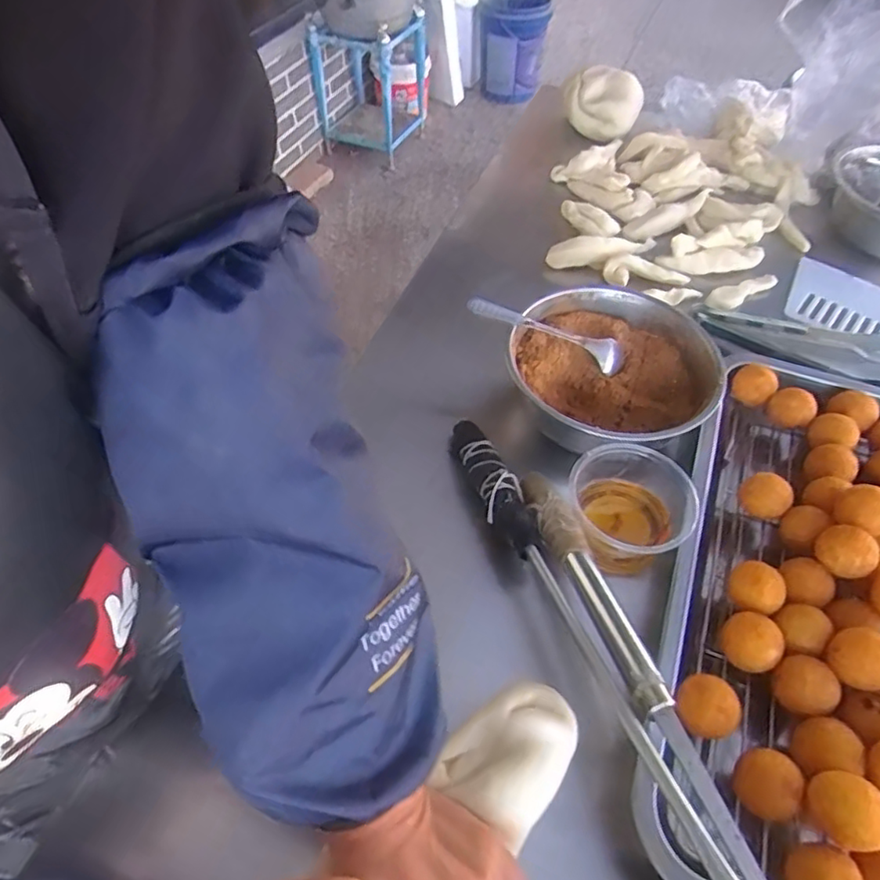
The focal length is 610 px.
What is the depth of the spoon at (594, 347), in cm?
55.8
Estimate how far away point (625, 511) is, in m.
0.449
